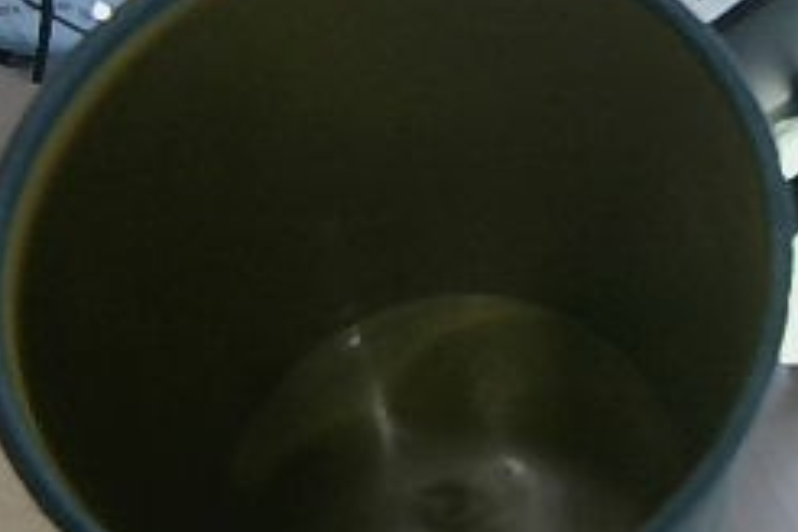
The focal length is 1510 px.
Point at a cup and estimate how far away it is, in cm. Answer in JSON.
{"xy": [381, 251], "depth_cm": 19.7}
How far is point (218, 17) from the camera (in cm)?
15.7
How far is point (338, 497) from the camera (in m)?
0.198
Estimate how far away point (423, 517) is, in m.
0.197
